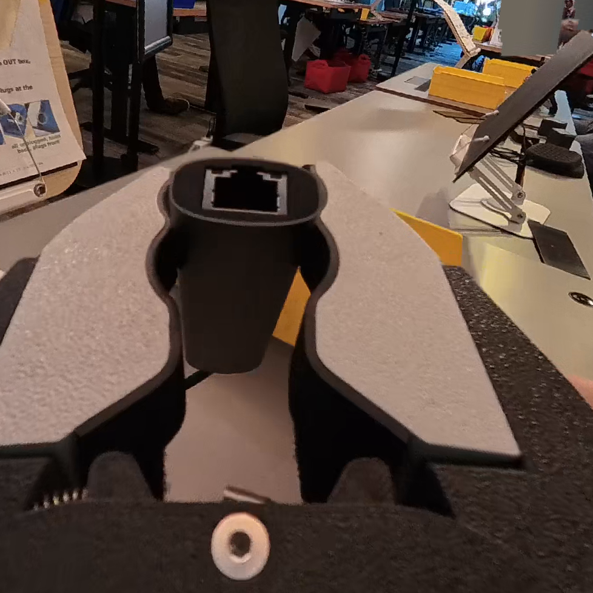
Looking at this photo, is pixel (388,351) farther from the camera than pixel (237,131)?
No.
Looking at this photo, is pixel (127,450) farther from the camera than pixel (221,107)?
No.
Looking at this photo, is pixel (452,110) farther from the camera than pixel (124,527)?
Yes.
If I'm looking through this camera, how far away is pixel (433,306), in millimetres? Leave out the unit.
88
